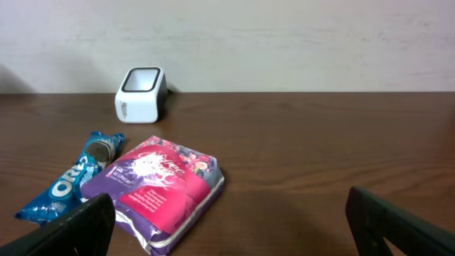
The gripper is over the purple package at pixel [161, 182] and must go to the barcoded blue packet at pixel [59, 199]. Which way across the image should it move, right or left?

Left

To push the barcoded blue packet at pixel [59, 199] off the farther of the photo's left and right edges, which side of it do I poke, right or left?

Left

